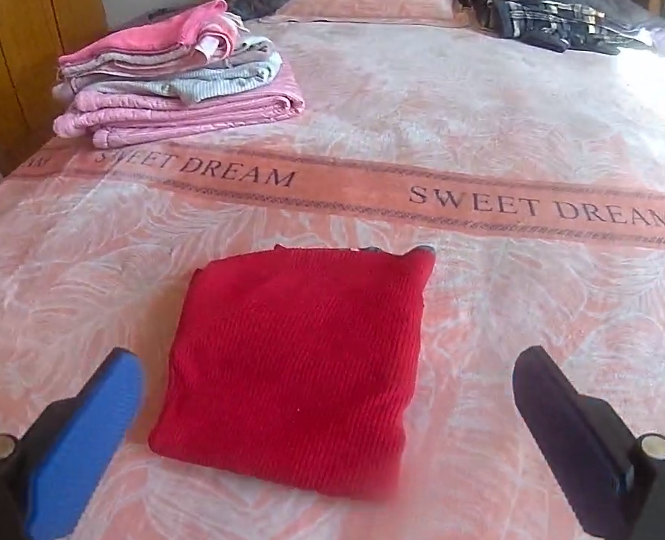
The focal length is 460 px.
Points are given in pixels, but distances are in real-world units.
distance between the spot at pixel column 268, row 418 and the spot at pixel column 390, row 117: 61.8 centimetres
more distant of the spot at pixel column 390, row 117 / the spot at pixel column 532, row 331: The spot at pixel column 390, row 117
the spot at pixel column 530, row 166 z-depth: 71.3 centimetres
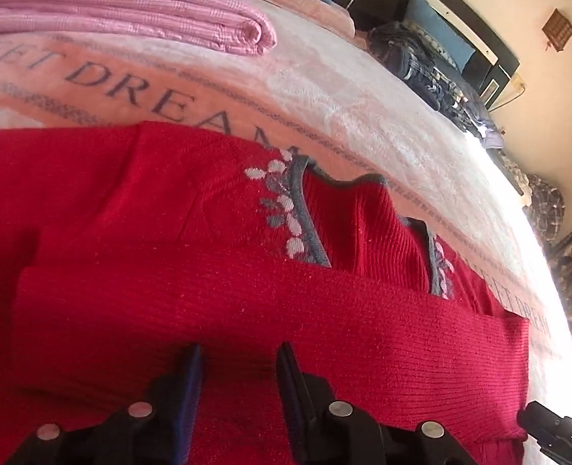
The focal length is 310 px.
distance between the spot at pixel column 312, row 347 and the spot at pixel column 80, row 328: 9.7 centimetres
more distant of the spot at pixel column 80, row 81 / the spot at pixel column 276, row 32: The spot at pixel column 276, row 32
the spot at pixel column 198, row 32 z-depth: 29.8 centimetres
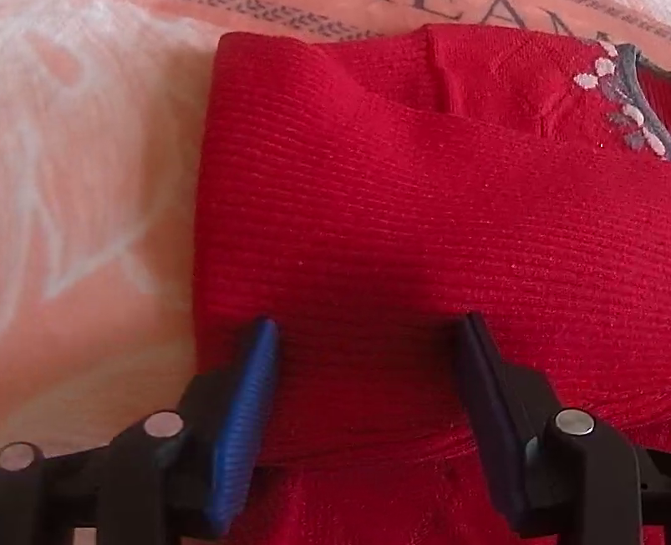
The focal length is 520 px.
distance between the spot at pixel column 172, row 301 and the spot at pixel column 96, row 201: 4.1 centimetres
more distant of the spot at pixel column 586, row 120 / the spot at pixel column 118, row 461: The spot at pixel column 586, row 120
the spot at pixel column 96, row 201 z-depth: 14.2 centimetres
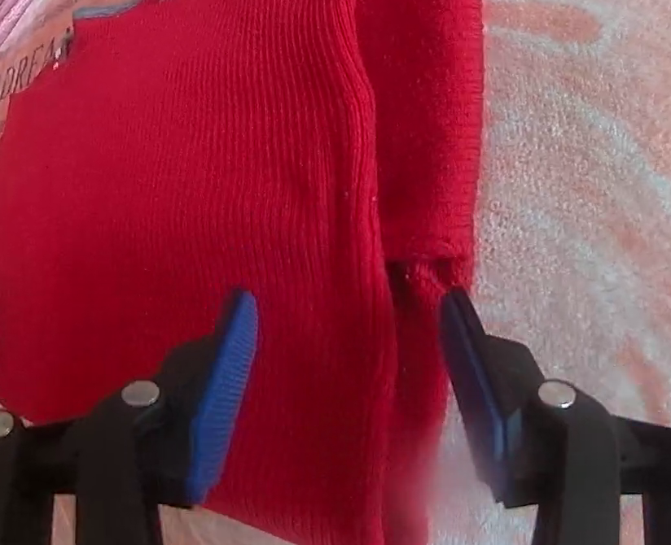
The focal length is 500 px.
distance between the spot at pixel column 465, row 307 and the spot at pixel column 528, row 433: 3.8 centimetres
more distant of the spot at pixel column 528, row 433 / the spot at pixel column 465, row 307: The spot at pixel column 465, row 307
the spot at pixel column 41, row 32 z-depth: 40.3 centimetres
